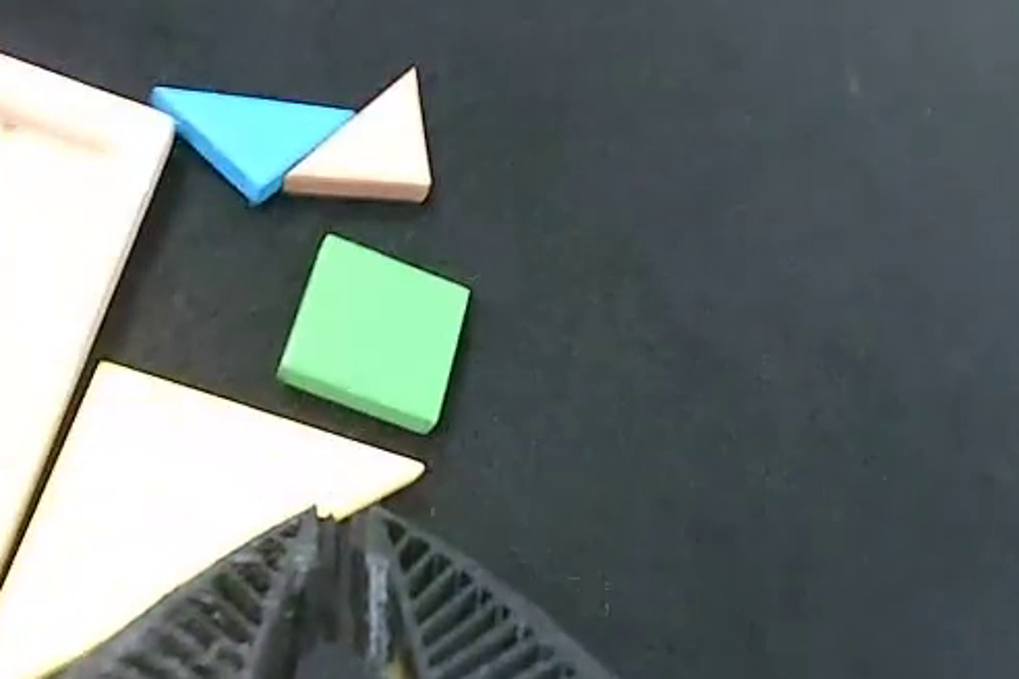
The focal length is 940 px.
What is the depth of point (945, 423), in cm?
23.9
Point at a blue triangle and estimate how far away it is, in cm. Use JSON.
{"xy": [247, 129], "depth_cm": 20.7}
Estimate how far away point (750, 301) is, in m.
0.24
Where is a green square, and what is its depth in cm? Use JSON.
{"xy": [375, 332], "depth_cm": 19.5}
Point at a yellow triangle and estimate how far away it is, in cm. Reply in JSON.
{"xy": [164, 502], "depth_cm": 18.1}
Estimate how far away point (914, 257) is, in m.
0.26
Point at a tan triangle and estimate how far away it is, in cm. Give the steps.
Location: (375, 152)
Endpoints: (346, 125), (412, 202)
Apparent span = sqrt((412 - 346)^2 + (202 - 125)^2) = 101 px
Physical span: about 2.3 cm
Distance = focal length * physical span / apparent span = 940 * 2.3 / 101 = 21.4 cm
